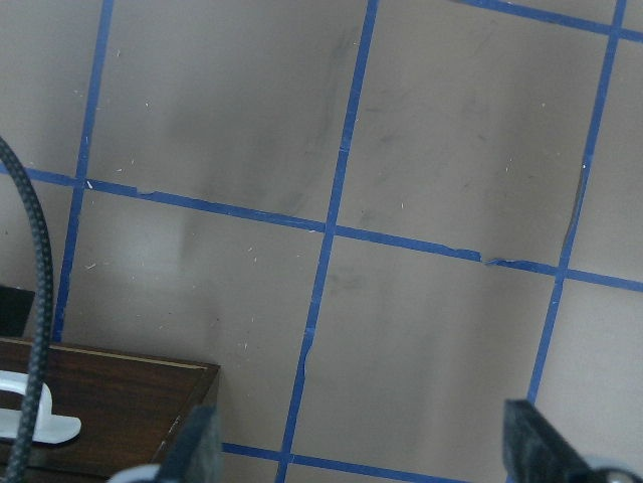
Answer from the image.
point [620, 85] distance to camera: 44.3 centimeters
point [72, 229] camera distance: 44.1 centimeters
range to point [600, 367]: 46.9 centimeters
